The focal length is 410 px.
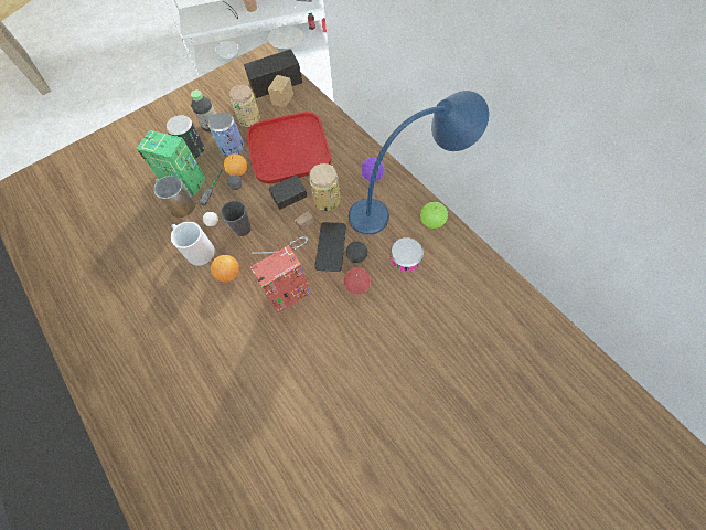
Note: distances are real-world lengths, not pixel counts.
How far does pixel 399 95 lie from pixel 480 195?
0.461 m

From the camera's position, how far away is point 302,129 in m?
1.276

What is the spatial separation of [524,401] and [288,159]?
2.957 ft

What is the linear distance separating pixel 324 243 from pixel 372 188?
19.8 centimetres

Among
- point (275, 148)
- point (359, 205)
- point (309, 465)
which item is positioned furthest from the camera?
point (275, 148)

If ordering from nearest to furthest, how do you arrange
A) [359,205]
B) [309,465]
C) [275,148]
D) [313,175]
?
1. [309,465]
2. [313,175]
3. [359,205]
4. [275,148]

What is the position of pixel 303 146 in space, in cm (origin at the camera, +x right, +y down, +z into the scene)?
(-15.0, -36.2, 124.6)

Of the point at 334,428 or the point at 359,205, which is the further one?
the point at 359,205

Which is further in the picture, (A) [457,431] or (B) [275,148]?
(B) [275,148]

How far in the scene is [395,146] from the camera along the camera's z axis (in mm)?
1704

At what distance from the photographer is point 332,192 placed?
3.519 ft

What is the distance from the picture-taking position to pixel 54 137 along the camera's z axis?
2323mm

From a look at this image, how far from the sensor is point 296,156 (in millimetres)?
1230

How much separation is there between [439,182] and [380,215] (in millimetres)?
581

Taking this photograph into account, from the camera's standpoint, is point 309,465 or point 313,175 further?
point 313,175

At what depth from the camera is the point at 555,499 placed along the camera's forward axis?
819 millimetres

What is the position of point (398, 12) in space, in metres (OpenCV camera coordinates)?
(0.137, -0.755, 1.224)

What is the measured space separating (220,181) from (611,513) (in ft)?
4.031

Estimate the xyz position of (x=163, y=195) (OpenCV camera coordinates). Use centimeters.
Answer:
(-52.4, -19.1, 113.3)

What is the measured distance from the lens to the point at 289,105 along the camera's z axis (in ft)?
4.358

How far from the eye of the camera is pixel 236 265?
1.032m

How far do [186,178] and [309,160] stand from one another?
348 mm

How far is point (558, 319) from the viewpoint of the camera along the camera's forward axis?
980mm
